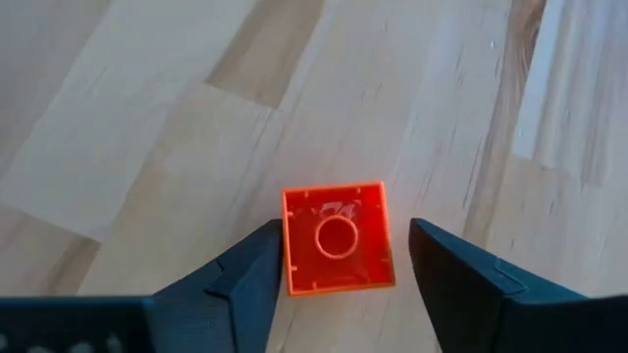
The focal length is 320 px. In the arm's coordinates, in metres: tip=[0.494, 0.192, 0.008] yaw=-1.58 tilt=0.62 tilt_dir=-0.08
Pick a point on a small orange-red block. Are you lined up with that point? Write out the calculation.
Small orange-red block: pixel (337, 239)
Spot straight below the gripper: (351, 231)
Gap right in the image ≈ -0.007 m
Gap up in the image ≈ -0.004 m
Image right, in the arm's axes = (cos(yaw), sin(yaw)) = (cos(-1.58), sin(-1.58)) = (-0.009, -1.000)
Image up, in the arm's axes = (-sin(yaw), cos(yaw)) = (1.000, -0.009)
Move = gap right × image right + gap up × image up = -0.007 × (-0.009, -1.000) + (-0.004) × (1.000, -0.009) = (-0.004, 0.007) m
Goal = tip + move = (0.494, 0.192) + (-0.004, 0.007) = (0.490, 0.199) m
Distance to move = √((-0.004)² + 0.007²) = 0.008 m
Lined up (within 0.02 m)? 0.008 < 0.02, so yes
